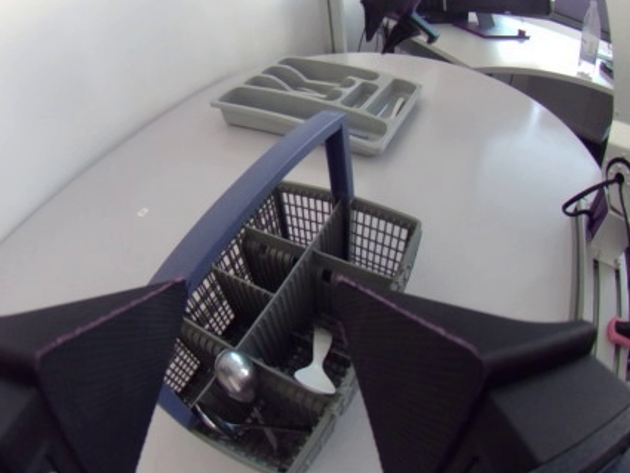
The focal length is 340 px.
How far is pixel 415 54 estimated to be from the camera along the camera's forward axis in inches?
45.36

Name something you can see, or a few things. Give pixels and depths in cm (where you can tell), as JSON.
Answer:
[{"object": "basket", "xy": [386, 243]}, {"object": "white utensil", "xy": [315, 362], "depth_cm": 22.4}]

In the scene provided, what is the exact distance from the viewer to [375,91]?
64.3 cm

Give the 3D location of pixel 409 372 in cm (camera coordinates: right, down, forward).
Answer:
(2.0, 2.8, 6.3)

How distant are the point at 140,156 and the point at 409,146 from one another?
1.718 ft

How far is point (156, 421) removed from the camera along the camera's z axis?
0.896ft

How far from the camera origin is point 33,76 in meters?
0.418

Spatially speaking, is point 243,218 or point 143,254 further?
point 143,254

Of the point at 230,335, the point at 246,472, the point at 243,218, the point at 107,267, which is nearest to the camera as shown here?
the point at 243,218

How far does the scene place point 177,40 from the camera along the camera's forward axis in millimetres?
686

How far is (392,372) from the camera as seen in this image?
2.78 inches

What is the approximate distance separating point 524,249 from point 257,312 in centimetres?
34.6

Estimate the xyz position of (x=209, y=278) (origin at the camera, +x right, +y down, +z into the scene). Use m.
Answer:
(-0.088, 0.036, 0.272)

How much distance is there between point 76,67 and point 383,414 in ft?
2.486

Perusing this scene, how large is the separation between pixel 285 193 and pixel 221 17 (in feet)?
2.501

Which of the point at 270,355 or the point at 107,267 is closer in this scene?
the point at 270,355

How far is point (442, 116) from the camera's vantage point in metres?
0.615

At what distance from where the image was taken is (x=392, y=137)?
20.81 inches
